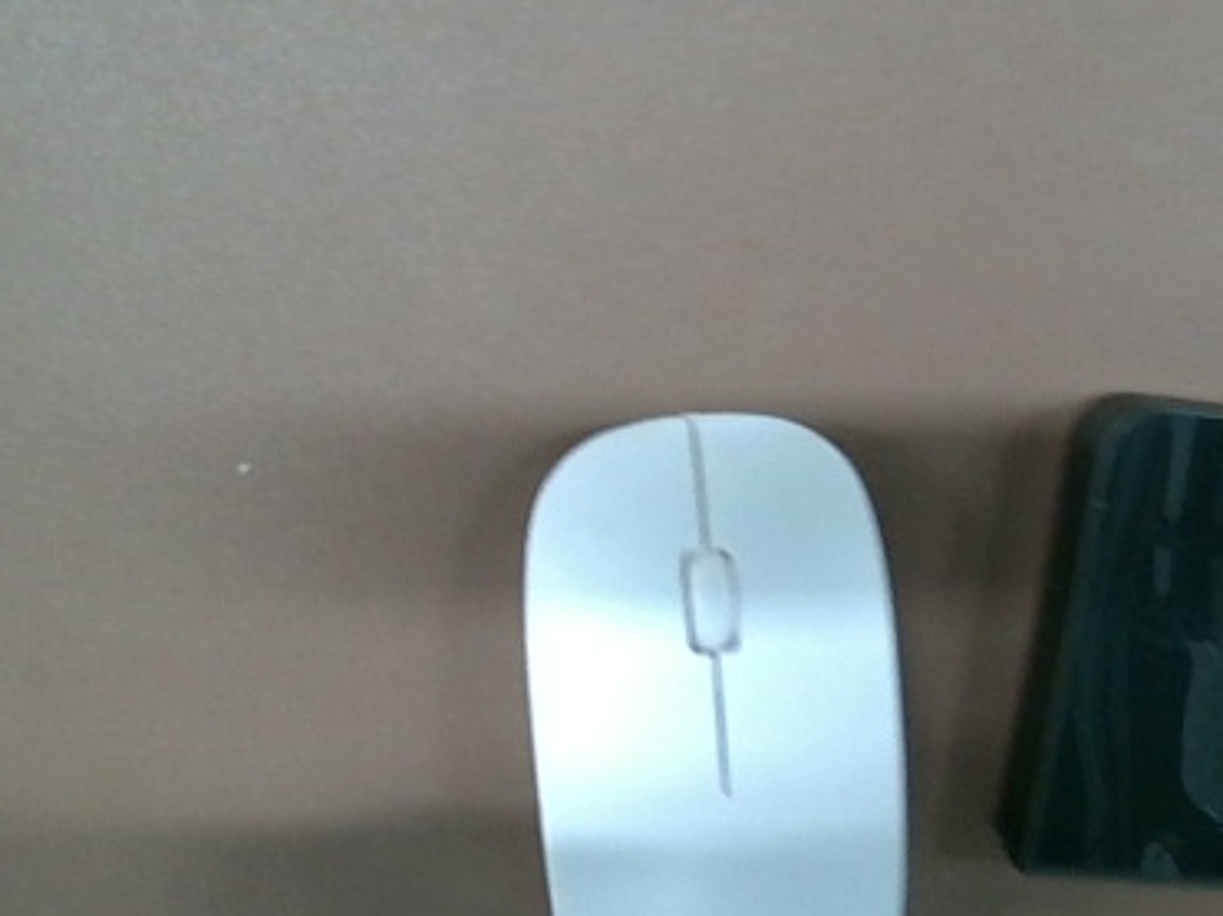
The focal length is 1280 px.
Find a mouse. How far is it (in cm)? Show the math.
Location: (713, 654)
Opposite edges: (535, 747), (900, 719)
Size in pixels = sqrt((900 - 535)^2 + (747 - 719)^2) = 366 px
Real size: about 5.9 cm
Distance = focal length * real size / size in pixels = 1280 * 5.9 / 366 = 20.6 cm
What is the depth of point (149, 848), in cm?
21.3
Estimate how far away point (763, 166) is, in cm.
20.1
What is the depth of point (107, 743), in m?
0.209
